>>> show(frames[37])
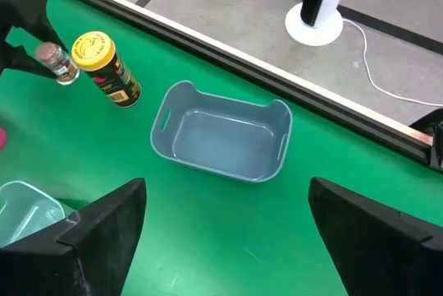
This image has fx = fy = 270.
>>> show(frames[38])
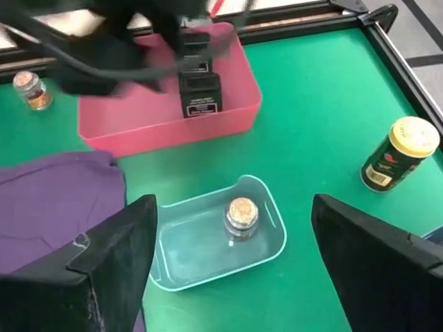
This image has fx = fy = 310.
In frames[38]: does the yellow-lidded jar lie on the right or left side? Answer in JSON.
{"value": "right"}
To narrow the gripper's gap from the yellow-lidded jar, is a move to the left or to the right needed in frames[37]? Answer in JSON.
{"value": "left"}
